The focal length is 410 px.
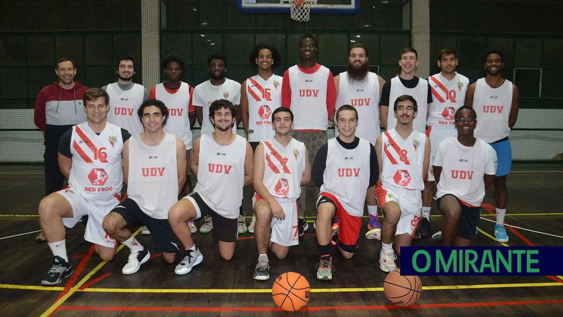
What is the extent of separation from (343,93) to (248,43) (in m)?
7.32

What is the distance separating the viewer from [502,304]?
3.20m

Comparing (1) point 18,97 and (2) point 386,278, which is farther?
(1) point 18,97

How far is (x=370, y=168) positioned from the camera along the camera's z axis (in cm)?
412

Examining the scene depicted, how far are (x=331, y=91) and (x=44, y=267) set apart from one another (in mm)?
3500

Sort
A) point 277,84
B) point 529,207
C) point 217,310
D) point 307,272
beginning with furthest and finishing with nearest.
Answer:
point 529,207, point 277,84, point 307,272, point 217,310

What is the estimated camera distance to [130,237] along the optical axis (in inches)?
155

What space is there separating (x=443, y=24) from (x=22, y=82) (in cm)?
1252

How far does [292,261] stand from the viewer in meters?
4.11

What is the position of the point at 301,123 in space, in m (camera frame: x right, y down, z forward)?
(0.23, -0.40, 4.83)

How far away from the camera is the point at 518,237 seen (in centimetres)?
483

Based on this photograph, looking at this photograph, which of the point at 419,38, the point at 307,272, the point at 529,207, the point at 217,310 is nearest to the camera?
the point at 217,310

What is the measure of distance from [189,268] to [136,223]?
27.1 inches

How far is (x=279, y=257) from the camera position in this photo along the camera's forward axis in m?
4.18

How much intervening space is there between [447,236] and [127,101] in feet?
12.7

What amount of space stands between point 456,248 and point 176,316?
6.83 feet

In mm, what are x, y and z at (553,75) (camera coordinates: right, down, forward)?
(8119, -2471, 12391)

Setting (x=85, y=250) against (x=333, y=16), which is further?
(x=333, y=16)

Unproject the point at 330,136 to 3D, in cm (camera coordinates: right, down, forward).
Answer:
(125, -56, 1062)

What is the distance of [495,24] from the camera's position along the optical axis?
41.0ft

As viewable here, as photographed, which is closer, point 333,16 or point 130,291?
point 130,291

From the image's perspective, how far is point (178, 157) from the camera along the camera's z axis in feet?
13.3

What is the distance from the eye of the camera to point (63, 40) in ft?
39.4
